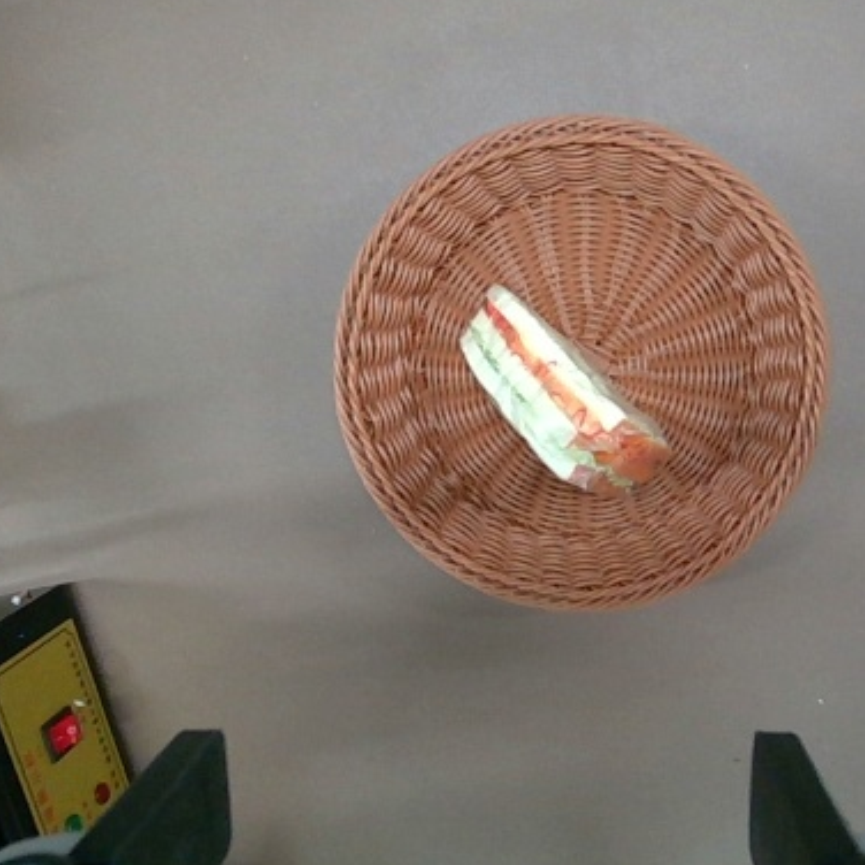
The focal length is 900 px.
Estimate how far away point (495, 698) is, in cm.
62.9
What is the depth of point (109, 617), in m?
0.62
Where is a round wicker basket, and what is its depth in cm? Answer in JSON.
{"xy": [619, 228], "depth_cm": 55.3}
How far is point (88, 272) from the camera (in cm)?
57.4
